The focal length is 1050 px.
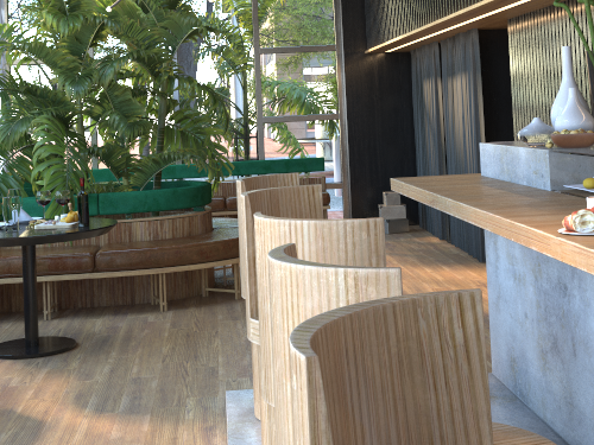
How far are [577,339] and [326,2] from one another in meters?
9.07

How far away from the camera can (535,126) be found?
13.5ft

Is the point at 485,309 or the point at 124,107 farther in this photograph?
the point at 124,107

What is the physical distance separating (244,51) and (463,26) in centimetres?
415

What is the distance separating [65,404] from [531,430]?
2.38 m

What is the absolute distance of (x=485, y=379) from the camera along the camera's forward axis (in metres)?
1.55

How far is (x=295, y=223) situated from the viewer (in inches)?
104

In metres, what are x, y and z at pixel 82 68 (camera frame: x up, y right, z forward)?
(1.25, -1.75, 8.51)

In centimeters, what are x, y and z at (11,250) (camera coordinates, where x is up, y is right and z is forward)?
(-20, -209, 782)

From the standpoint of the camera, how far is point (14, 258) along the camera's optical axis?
24.6 feet

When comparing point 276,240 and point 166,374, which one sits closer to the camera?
point 276,240

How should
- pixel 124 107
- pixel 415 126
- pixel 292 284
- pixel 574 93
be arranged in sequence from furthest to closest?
pixel 415 126, pixel 124 107, pixel 574 93, pixel 292 284

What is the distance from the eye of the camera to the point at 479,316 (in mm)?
1549

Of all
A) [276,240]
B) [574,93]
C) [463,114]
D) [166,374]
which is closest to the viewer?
[276,240]

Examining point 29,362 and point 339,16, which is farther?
point 339,16

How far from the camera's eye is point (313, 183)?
12.3m

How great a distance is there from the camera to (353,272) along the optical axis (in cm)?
182

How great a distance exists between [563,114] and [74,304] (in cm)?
496

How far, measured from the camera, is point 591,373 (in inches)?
144

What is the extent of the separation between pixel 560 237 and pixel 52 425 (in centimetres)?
314

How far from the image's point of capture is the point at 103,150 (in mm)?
8334

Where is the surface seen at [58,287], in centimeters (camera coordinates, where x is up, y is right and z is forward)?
(-48, -178, 803)

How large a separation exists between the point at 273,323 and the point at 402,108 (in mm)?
10430
